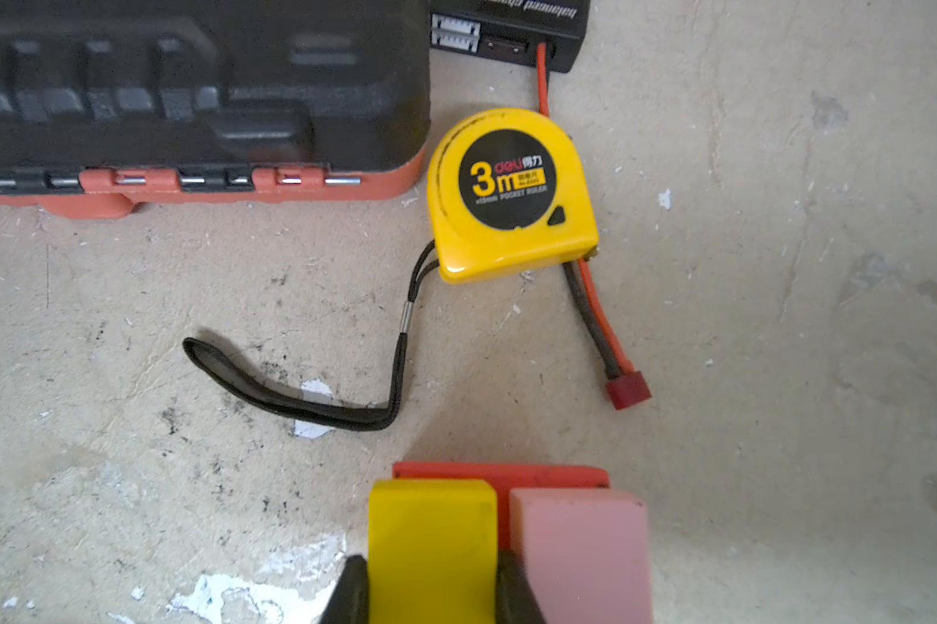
A rope from the camera is just long enough to reach the yellow tape measure. Would it reach the pink block at x=578, y=531 too?
Answer: Yes.
Would the pink block at x=578, y=531 have a bigger row number than the yellow tape measure in an image array where row 0 is the top?
Answer: Yes.
Using a depth slice that isolates whichever of the pink block at x=578, y=531 and the yellow tape measure is nearer, would the slice exclude the yellow tape measure?
Answer: Yes.
